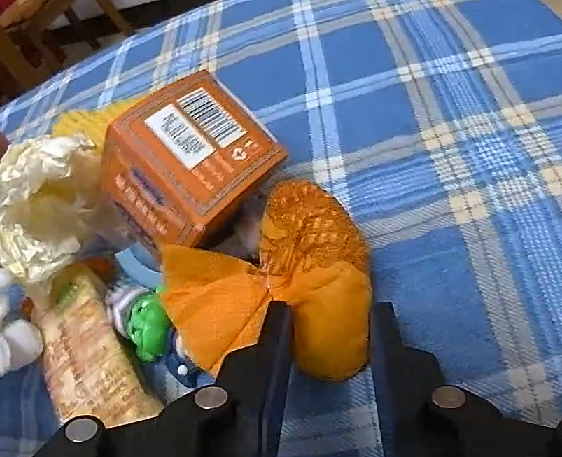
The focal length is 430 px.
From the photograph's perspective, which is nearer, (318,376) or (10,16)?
(318,376)

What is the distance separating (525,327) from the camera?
115 mm

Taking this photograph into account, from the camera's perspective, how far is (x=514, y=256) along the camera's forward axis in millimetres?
128

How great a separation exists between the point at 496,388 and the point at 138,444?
3.80 inches

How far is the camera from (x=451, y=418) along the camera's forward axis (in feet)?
0.23

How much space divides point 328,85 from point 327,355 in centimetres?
14.2

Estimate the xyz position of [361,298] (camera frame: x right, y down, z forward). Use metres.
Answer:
(0.023, 0.020, 0.120)

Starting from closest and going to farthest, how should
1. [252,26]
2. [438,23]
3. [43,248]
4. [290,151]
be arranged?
1. [43,248]
2. [290,151]
3. [438,23]
4. [252,26]

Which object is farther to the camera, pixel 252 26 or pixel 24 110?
pixel 24 110

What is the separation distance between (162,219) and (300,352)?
57 mm

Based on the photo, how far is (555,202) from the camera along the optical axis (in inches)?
5.21

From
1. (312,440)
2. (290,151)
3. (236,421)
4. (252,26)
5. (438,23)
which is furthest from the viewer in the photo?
(252,26)

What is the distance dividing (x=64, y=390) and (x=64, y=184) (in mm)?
75

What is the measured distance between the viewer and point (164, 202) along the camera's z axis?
12.4 centimetres

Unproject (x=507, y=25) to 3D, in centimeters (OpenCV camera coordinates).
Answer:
(12.2, -11.1, 19.5)

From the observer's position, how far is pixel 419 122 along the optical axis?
0.17 m

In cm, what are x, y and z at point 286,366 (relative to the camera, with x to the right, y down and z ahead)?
(0.1, 3.4, 10.3)

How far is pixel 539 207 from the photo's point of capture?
5.27 inches

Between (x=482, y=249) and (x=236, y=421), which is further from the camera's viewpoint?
(x=482, y=249)

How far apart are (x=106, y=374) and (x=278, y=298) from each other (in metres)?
0.07

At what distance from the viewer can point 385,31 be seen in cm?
22.3

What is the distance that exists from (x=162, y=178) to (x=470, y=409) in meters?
0.10

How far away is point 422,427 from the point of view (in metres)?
0.07
